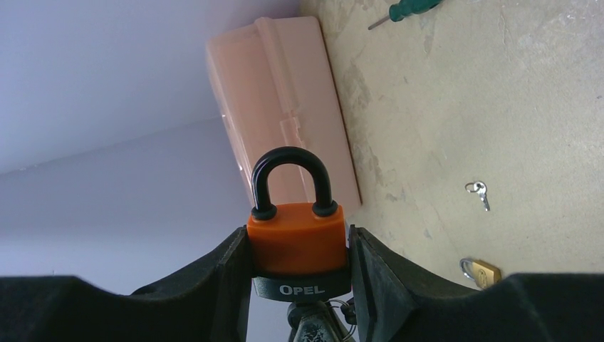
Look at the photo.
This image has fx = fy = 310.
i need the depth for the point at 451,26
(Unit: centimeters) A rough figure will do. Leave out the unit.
31

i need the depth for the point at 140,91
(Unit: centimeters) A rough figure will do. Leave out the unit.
71

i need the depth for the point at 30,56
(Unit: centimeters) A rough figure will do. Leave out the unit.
54

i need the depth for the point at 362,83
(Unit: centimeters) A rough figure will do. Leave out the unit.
51

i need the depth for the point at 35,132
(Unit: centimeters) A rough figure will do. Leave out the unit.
70

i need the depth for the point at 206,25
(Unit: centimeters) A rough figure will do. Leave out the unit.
61

